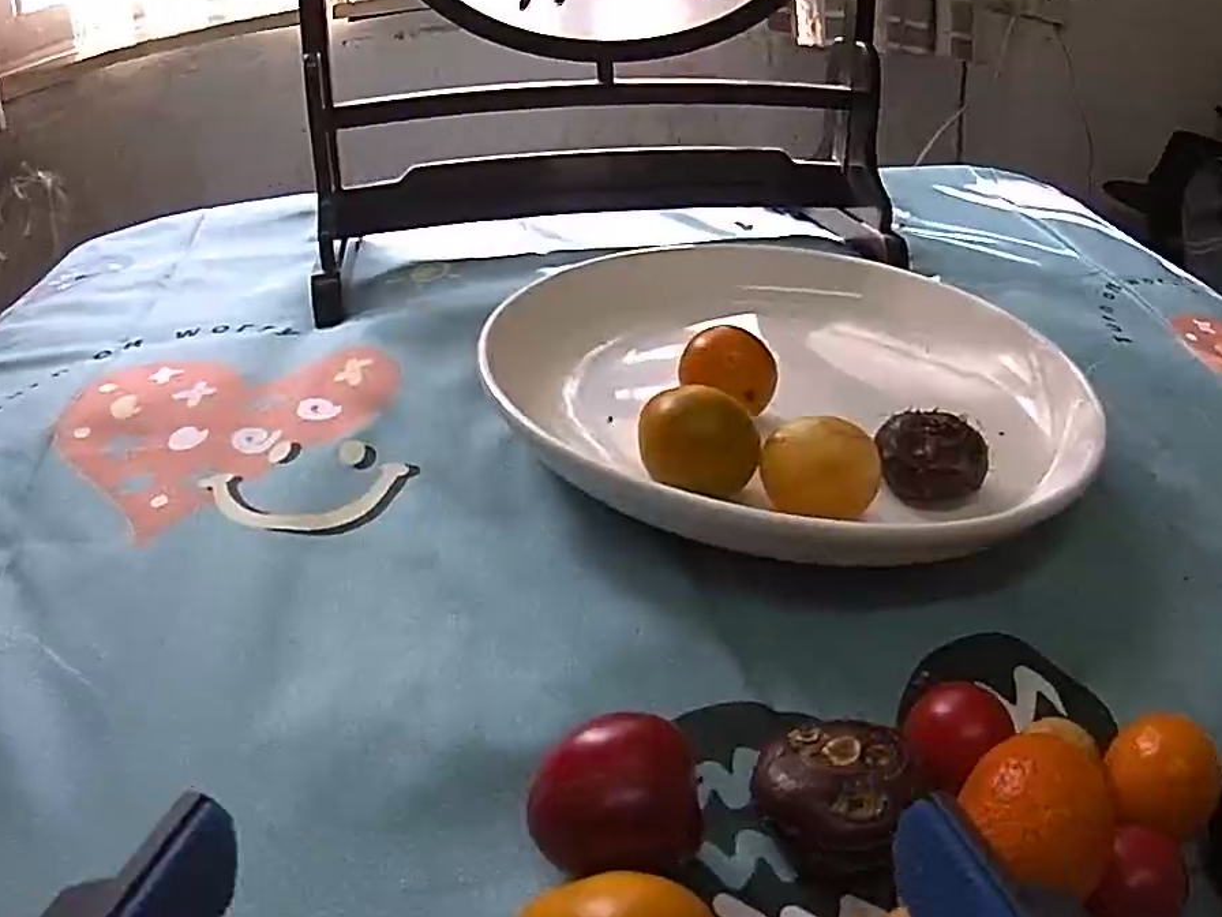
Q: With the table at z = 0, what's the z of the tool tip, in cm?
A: 6.1
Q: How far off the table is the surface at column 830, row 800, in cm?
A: 2.0
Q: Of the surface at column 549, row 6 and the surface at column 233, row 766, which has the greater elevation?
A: surface at column 549, row 6
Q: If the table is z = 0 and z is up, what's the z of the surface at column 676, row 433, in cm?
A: 3.3
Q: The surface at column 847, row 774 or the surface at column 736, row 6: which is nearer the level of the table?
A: surface at column 847, row 774
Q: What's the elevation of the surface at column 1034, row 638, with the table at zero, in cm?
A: 0.0
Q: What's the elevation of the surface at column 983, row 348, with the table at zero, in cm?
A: 1.6
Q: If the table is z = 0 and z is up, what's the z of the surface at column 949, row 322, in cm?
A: 1.8
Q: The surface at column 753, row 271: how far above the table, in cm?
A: 1.8
